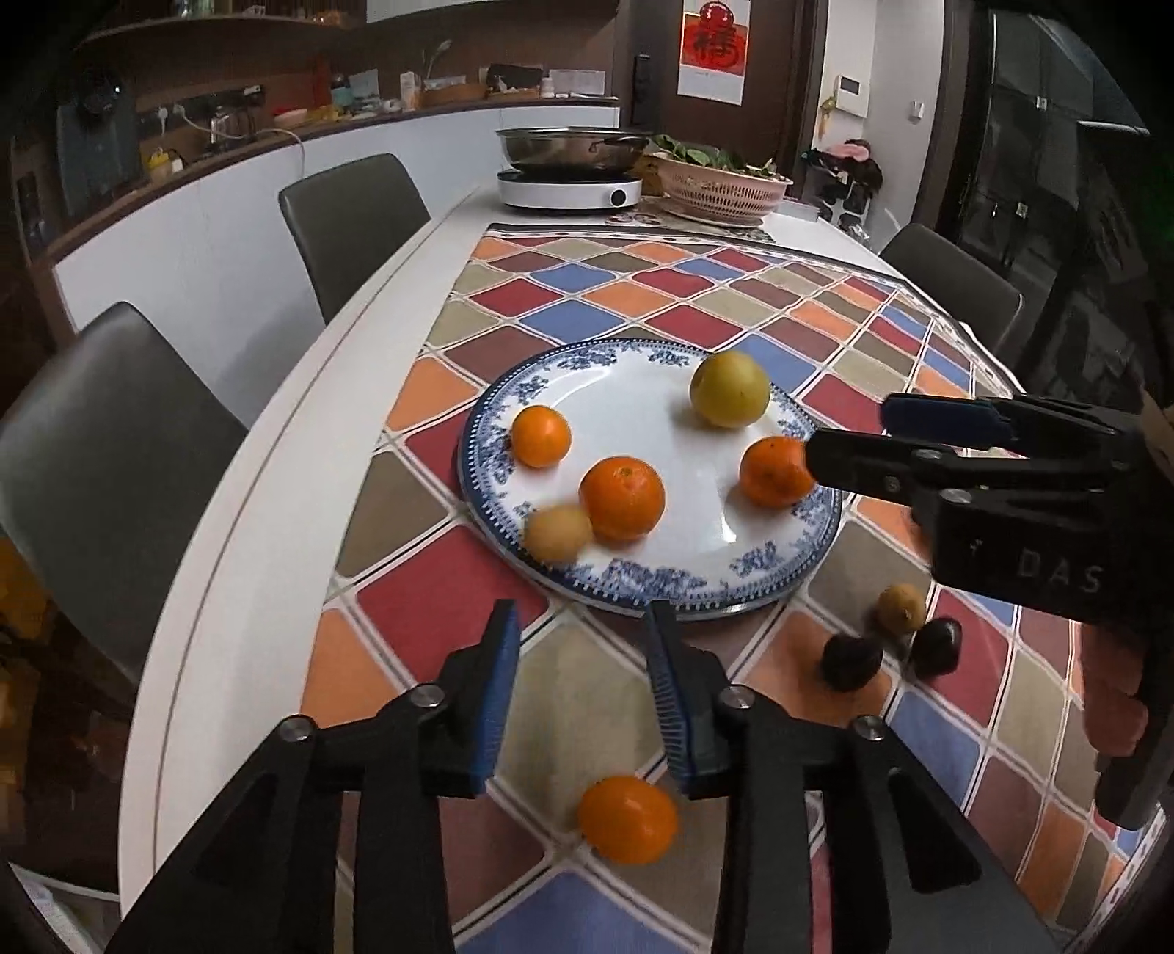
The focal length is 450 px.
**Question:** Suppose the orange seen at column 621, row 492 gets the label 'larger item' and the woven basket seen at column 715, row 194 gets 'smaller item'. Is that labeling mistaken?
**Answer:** yes

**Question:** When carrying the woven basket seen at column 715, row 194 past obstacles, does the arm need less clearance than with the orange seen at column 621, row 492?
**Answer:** no

